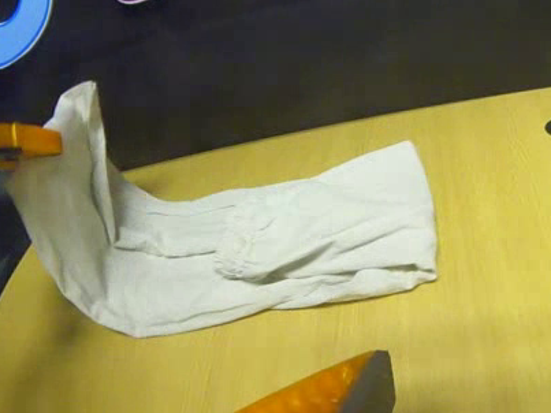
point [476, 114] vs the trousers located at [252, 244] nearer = trousers located at [252, 244]
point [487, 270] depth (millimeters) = 377
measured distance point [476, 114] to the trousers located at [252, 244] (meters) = 0.400
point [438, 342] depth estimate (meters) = 0.342
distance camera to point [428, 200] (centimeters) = 45.5
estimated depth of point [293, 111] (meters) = 0.714
